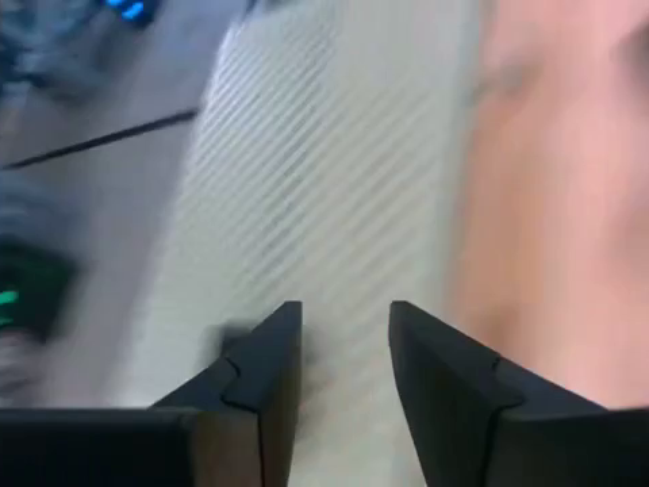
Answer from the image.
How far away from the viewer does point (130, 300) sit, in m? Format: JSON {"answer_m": 2.103}
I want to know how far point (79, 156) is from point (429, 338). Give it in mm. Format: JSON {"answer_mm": 3524}
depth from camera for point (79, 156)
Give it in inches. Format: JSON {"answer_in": 120.4}
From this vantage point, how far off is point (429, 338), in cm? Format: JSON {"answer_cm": 8.4}
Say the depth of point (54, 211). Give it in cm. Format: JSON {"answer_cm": 291.5}
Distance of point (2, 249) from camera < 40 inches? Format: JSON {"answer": false}
